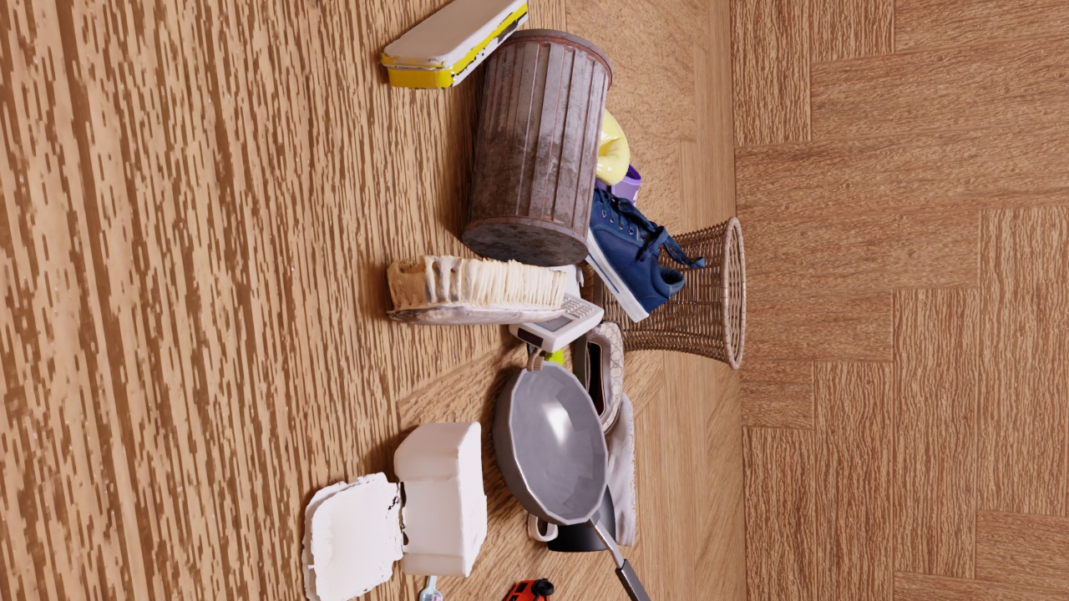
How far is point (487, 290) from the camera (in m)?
0.669
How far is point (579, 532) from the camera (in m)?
0.880
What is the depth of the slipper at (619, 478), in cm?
106.3
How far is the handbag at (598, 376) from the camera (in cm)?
101.9
